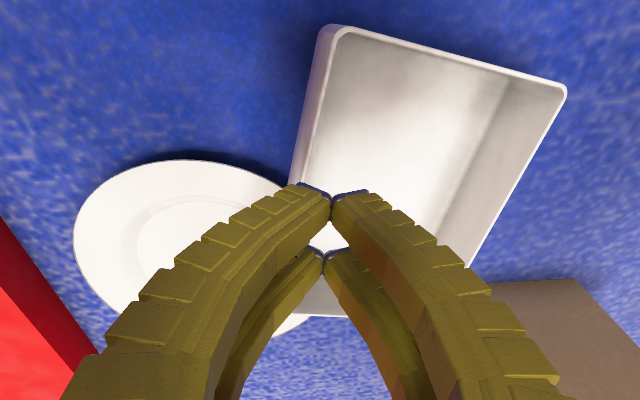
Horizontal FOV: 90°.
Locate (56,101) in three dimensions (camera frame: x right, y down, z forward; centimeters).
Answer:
(-20.9, -7.8, 25.3)

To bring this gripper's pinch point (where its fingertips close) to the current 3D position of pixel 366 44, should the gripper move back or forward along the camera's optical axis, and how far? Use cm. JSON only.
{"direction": "forward", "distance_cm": 8.0}

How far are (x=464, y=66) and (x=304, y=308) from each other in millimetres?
234

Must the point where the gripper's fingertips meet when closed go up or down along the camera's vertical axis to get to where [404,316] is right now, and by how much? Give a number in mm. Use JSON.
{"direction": "down", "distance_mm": 19}

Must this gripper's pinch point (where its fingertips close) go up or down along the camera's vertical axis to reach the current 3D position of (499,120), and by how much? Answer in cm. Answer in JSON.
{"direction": "up", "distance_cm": 7.9}

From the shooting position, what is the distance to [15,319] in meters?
0.334

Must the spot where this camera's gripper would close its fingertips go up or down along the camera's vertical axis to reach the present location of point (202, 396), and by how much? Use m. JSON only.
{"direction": "down", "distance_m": 0.021}

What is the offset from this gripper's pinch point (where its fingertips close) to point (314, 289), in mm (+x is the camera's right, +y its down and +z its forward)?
(-8, 69, 155)

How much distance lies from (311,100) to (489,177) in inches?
6.30

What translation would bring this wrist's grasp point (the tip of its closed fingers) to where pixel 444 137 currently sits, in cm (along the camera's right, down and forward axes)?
(10.3, -6.8, 12.6)

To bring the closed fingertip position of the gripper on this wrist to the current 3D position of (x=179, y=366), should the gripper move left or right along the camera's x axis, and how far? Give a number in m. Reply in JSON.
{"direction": "left", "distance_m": 0.030}

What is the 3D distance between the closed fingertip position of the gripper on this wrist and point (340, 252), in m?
0.011

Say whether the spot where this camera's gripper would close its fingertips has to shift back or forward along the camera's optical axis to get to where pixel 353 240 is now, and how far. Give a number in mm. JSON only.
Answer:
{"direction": "back", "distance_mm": 27}

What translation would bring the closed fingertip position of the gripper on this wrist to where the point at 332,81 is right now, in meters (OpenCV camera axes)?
(0.006, -0.102, 0.090)

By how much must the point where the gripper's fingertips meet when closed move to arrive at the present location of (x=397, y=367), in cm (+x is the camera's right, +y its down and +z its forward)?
(2.1, 3.8, -4.6)

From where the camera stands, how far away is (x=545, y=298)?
1.204 feet

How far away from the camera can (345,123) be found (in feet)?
0.831

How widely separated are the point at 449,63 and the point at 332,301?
0.220 meters

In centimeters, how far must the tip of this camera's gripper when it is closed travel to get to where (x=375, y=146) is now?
14.1

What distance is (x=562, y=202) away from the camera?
329mm
